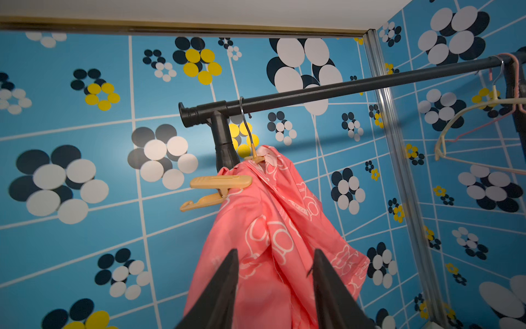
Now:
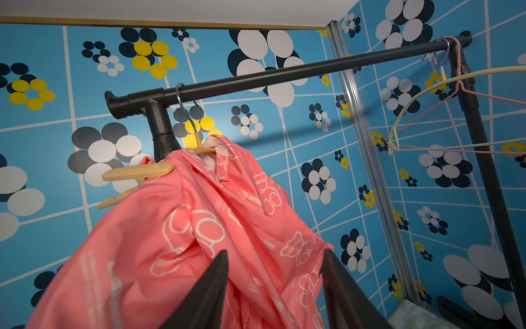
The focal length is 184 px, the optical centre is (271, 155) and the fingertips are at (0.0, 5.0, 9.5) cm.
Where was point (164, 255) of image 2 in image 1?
[246, 259]
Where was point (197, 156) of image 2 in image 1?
[257, 168]
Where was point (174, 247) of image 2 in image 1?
[253, 253]
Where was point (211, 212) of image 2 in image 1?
[283, 223]
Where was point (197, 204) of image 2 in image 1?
[274, 216]
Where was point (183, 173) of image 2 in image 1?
[260, 186]
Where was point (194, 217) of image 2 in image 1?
[270, 227]
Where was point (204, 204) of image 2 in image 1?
[278, 215]
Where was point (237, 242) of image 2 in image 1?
[300, 252]
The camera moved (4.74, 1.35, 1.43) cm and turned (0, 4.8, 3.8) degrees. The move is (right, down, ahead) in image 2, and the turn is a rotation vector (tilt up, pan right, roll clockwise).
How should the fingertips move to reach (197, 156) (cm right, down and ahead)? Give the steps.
In image 1: (257, 168)
Lens distortion: small
Corrected for the turn = (257, 168) rotated by (0, -4.8, -3.8) degrees = (242, 170)
Shift in x = 242 − 197 = 45 px
Pixels from centre = 242 − 271 = -29 px
Depth = (focal length × move right − pixels from centre × move ahead) ÷ shift = (184 × 4.74 − (-29) × 1.43) ÷ 45 = (872.16 − (-41.47)) ÷ 45 = 913.63 ÷ 45 = 20.3 cm
Right of the camera ≈ -8.3 cm
Down from the camera ≈ 0.2 cm
Offset = (right, down, depth) − fingertips = (-8.3, 0.2, 20.3) − (0.0, 5.0, 9.5) = (-8.3, -4.8, 10.8) cm
Between the fingers? no
